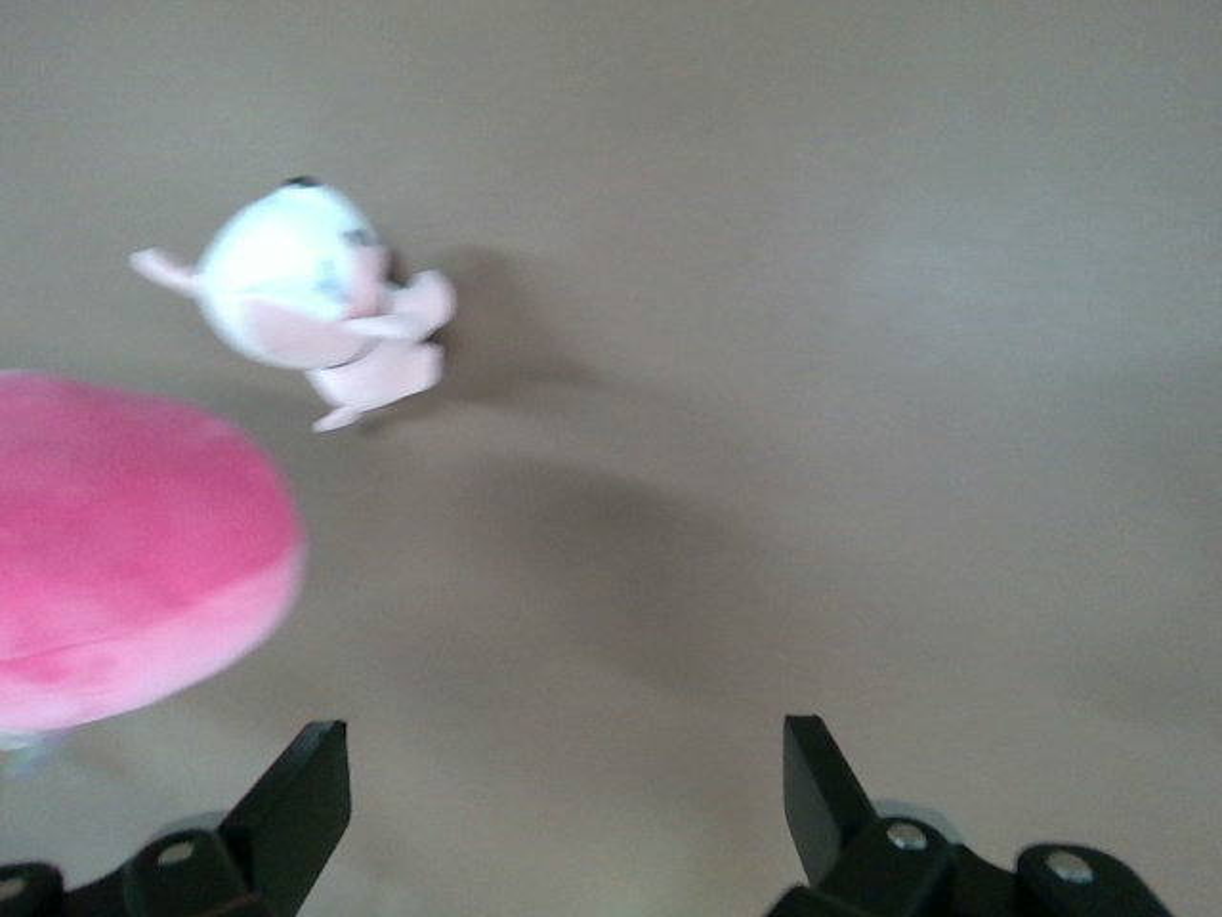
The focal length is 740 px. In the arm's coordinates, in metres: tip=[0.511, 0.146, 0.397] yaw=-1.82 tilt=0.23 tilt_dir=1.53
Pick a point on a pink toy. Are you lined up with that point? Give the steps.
Pink toy: pixel (155, 545)
Going straight down, the gripper lands at: (717, 454)
Gap right in the image ≈ -0.188 m
Gap up in the image ≈ 0.011 m (measured parallel to the ground, though from here the point appears below the landing spot)
Image right, in the arm's axes = (cos(yaw), sin(yaw)) = (cos(-1.82), sin(-1.82)) = (-0.247, -0.969)
Image up, in the arm's axes = (-sin(yaw), cos(yaw)) = (0.969, -0.247)
Move = gap right * image right + gap up * image up = -0.188 * (-0.247, -0.969) + 0.011 * (0.969, -0.247) = (0.057, 0.179) m
Target = tip + move = (0.511, 0.146) + (0.057, 0.179) = (0.568, 0.325) m
Distance to move = sqrt(0.057^2 + 0.179^2) = 0.188 m
Lined up (within 0.02 m)? 0.188 >= 0.02, so no
